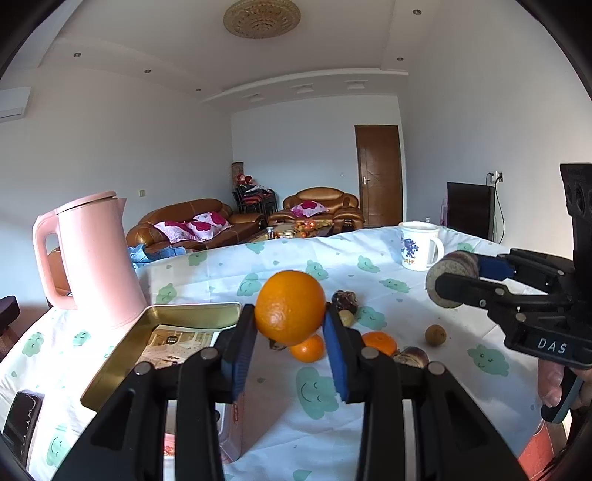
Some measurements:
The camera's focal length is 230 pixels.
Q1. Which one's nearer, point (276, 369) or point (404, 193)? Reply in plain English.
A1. That's point (276, 369).

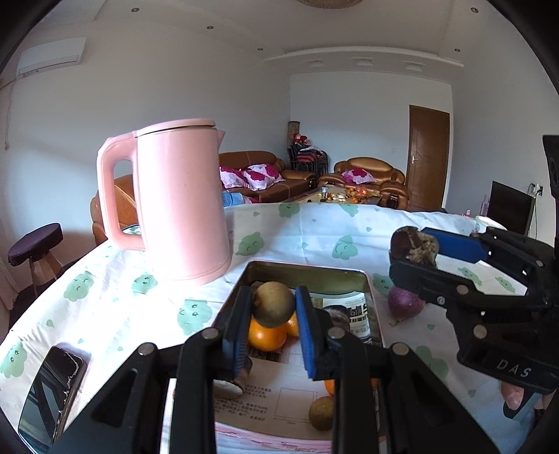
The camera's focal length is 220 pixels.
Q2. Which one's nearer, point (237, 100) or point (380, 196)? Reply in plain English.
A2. That's point (380, 196).

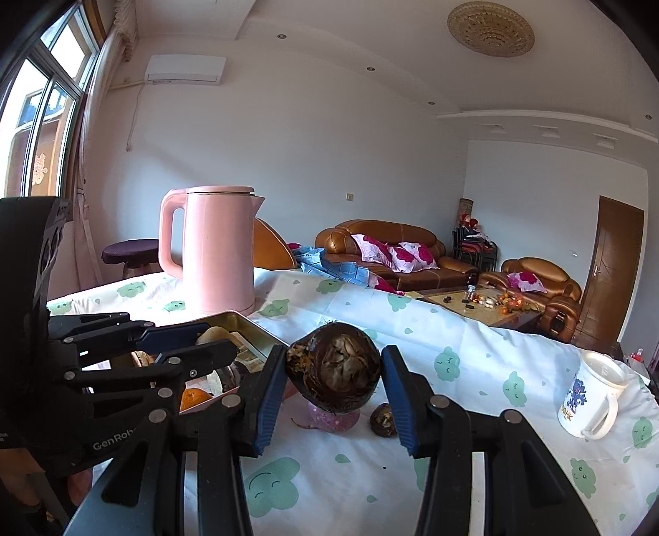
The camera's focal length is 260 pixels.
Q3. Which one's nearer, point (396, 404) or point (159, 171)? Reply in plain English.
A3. That's point (396, 404).

